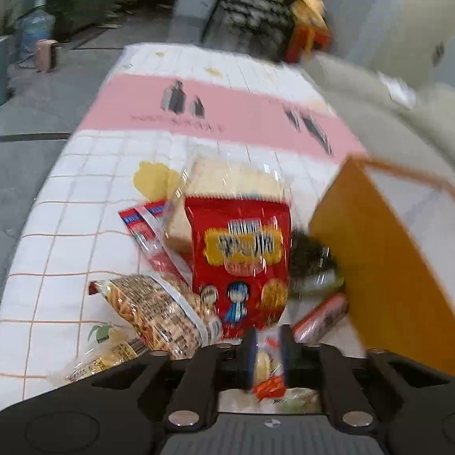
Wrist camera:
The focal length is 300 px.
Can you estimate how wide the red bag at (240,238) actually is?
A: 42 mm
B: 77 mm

B

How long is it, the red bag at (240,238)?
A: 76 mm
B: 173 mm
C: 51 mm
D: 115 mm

D

